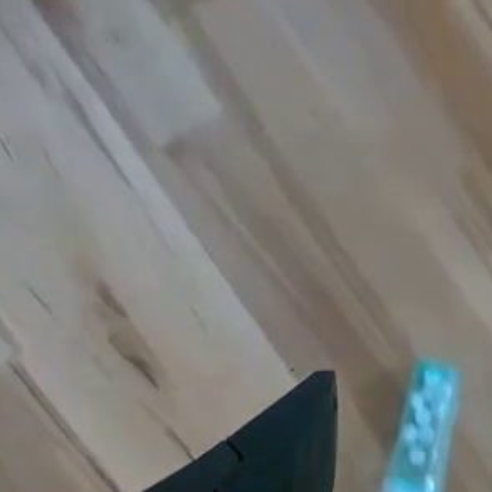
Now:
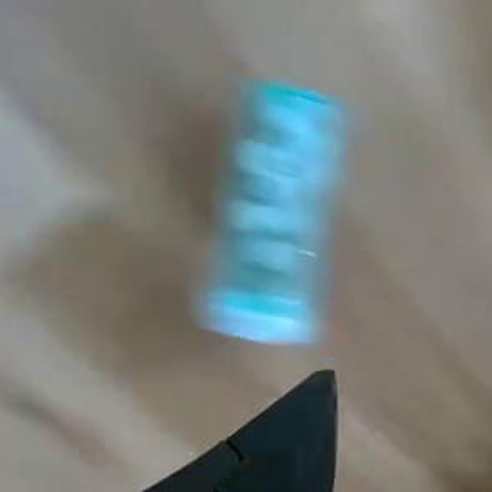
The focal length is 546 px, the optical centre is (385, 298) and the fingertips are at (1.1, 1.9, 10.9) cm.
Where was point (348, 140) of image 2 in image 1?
[463, 388]
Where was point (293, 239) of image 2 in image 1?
[428, 447]
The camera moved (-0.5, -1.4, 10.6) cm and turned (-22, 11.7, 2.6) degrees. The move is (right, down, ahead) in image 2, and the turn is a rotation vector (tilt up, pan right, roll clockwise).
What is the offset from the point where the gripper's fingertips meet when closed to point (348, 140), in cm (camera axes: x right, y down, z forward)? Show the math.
Match in image 1: (463, 388)
Lens distortion: small
Corrected for the turn = (463, 388) rotated by (22, -11.7, -2.6) degrees = (349, 174)
Disparity in y = 174 - 140 = 34 px
Pixels from centre = 174 - 298 = -124 px
Depth = (focal length * move down - pixels from centre * move ahead) / disparity = (546 * (-1.4) - (-124) * 10.6) / 34 = (-764.4 - (-1314.4)) / 34 = 550 / 34 = 16.2 cm
Right of the camera = (x - centre x) * depth / focal length = (348 - 385) * 16.2 / 546 = -1.1 cm
Down from the camera = (y - centre y) * depth / focal length = (140 - 298) * 16.2 / 546 = -4.7 cm
Offset = (right, down, depth) - fingertips = (-1.1, -4.7, 16.2) - (1.1, 1.9, 10.9) = (-2.2, -6.6, 5.3) cm
Between the fingers? no
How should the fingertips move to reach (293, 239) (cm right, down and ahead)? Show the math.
Match in image 1: (428, 447)
Lens distortion: small, but the point shifts too little to triangulate reliably
Depth ≈ 16.1 cm
Right of the camera = (x - centre x) * depth / focal length = (293 - 385) * 16.1 / 546 = -2.7 cm
Down from the camera = (y - centre y) * depth / focal length = (239 - 298) * 16.1 / 546 = -1.7 cm
Offset = (right, down, depth) - fingertips = (-2.7, -1.7, 16.1) - (1.1, 1.9, 10.9) = (-3.8, -3.6, 5.2) cm
Between the fingers? no
